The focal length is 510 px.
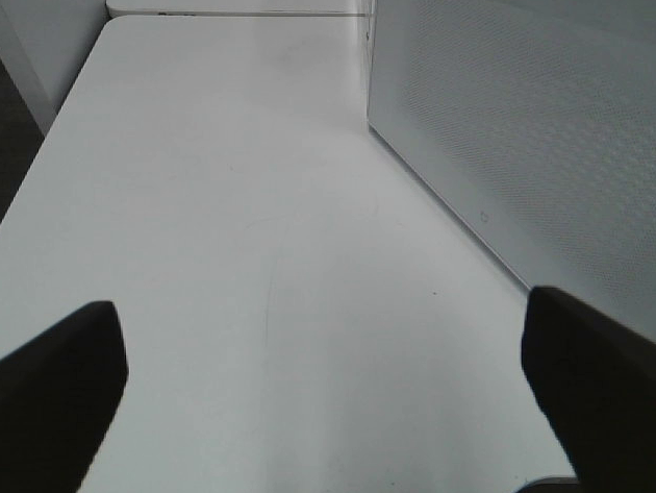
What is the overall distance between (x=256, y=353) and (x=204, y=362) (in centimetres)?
3.9

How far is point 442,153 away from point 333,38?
11.91 inches

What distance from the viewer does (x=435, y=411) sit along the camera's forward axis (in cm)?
36.9

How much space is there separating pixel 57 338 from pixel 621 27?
0.294 metres

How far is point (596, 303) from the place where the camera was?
1.181 ft

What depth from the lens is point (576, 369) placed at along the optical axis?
10.4cm

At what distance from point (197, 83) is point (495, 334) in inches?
17.19

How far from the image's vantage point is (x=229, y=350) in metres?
0.396

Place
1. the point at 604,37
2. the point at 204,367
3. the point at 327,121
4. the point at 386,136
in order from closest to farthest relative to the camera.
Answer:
the point at 604,37
the point at 204,367
the point at 386,136
the point at 327,121

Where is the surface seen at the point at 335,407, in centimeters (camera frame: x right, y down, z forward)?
(0.5, 11.3, 37.0)

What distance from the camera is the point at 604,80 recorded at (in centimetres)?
28.7

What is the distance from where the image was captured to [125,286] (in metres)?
0.431

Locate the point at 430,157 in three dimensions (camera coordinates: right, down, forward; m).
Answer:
(0.094, -0.081, 0.470)

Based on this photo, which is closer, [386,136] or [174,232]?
[174,232]

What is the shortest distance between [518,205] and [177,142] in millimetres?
349

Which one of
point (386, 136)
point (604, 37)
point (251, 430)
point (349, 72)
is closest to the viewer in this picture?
point (604, 37)

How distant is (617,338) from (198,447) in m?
0.316

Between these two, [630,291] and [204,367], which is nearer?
[630,291]

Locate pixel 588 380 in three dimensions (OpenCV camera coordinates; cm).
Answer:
(5.0, 2.5, 10.0)

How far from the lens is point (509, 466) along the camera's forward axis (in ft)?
1.139

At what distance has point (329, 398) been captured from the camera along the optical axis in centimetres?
37.4

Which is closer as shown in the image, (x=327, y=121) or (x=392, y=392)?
(x=392, y=392)

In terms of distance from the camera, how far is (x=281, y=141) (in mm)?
544
